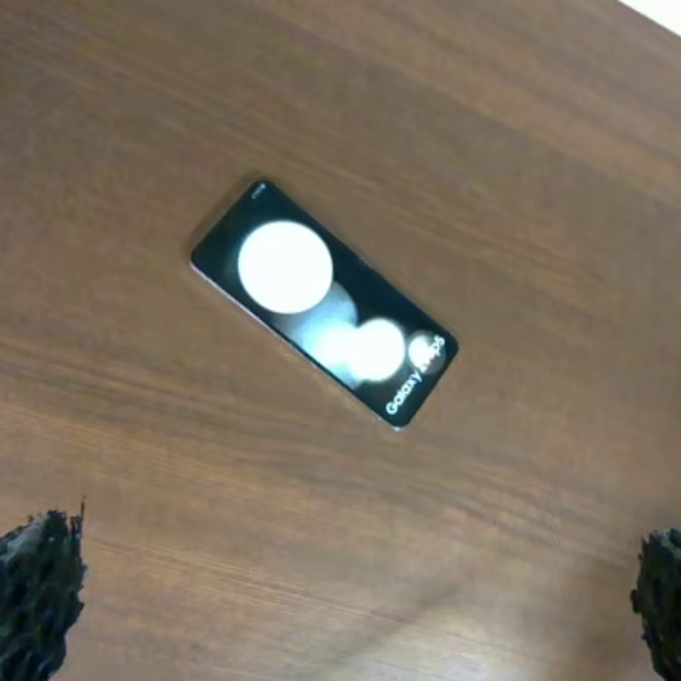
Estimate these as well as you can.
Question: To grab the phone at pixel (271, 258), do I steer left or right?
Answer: I'd say left.

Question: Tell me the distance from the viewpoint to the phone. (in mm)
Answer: 367 millimeters or so.

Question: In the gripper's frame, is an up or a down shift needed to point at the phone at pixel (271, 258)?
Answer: The gripper should go down.

